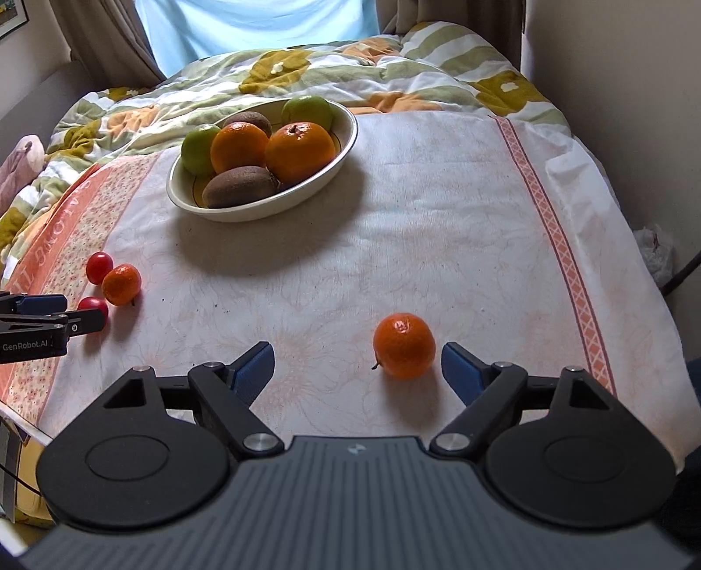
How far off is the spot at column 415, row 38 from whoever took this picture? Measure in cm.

96 centimetres

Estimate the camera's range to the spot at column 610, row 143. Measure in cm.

66 centimetres

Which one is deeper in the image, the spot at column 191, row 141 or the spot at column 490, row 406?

the spot at column 191, row 141

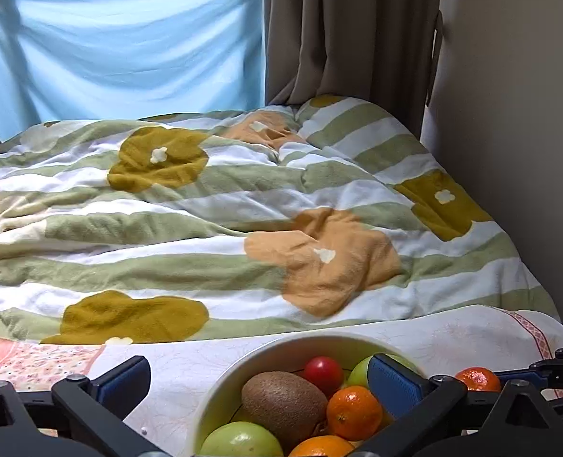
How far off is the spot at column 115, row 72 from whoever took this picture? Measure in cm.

118 centimetres

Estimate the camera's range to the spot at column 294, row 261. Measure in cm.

62 centimetres

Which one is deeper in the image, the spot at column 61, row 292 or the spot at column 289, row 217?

the spot at column 289, row 217

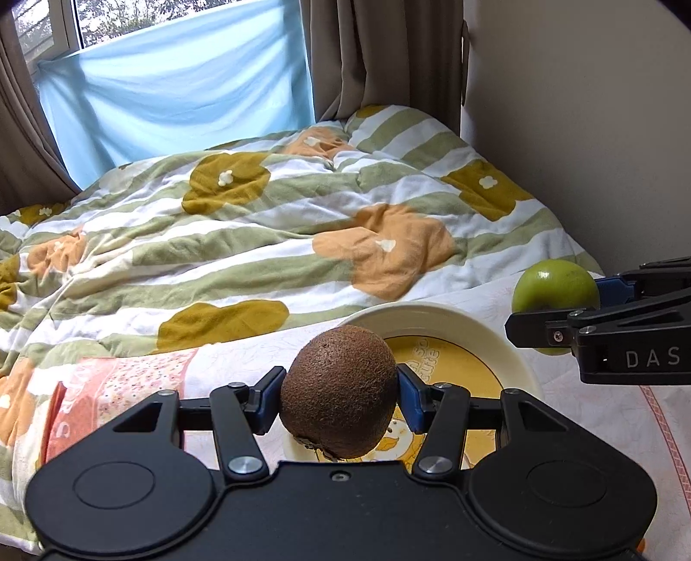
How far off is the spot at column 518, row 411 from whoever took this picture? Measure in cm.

8 centimetres

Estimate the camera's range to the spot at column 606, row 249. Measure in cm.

69 centimetres

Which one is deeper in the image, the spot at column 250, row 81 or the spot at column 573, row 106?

the spot at column 250, row 81

